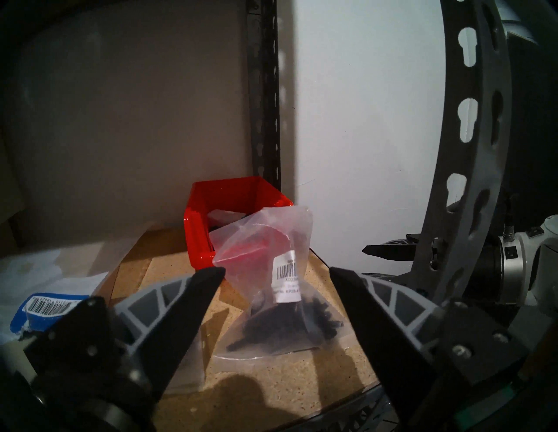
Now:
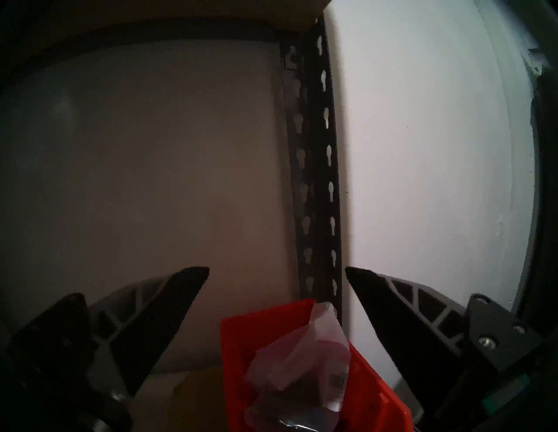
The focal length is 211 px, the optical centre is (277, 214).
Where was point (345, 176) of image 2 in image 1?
[293, 95]
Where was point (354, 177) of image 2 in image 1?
[300, 97]
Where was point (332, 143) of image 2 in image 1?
[276, 64]
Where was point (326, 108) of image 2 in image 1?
[274, 40]
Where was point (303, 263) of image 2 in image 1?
[257, 155]
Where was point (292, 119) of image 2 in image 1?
[251, 48]
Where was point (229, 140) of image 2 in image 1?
[206, 60]
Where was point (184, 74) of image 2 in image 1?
[178, 16]
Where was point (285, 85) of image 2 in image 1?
[248, 24]
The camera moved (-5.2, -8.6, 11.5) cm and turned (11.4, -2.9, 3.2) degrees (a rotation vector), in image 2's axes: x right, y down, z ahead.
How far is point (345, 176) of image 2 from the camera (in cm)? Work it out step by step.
Match in image 1: (293, 95)
Lens distortion: small
Without the rotation = (293, 95) rotated by (-11.4, 2.9, -3.2) degrees = (297, 144)
Parallax in x = 297 - 345 = -48 px
Pixels from centre = 297 - 277 = 20 px
Depth = (focal length * move right - pixels from centre * move ahead) / parallax = (211 * (-5.2) - 20 * 11.5) / (-48) = (-1097.2 - 230) / (-48) = -1327.2 / (-48) = 27.7 cm
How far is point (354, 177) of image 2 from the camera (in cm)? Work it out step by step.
Match in image 1: (300, 97)
Lens distortion: small
Without the rotation = (300, 97) rotated by (-11.4, 2.9, -3.2) degrees = (304, 145)
Parallax in x = 304 - 354 = -50 px
Pixels from centre = 304 - 277 = 27 px
Depth = (focal length * move right - pixels from centre * move ahead) / parallax = (211 * (-5.2) - 27 * 11.5) / (-50) = (-1097.2 - 310.5) / (-50) = -1407.7 / (-50) = 28.2 cm
